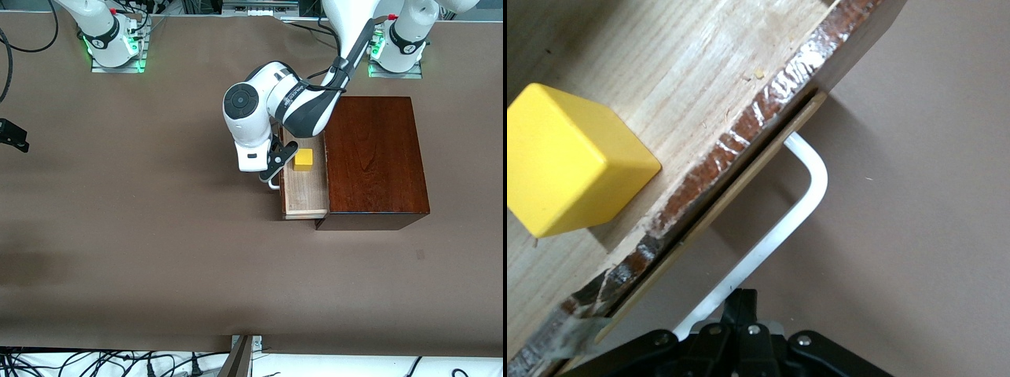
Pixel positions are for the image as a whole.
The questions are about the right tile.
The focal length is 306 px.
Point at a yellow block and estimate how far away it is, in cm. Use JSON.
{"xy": [574, 161], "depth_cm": 13.8}
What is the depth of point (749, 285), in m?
0.298
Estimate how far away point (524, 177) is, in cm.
14.2
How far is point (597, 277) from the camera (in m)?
0.113
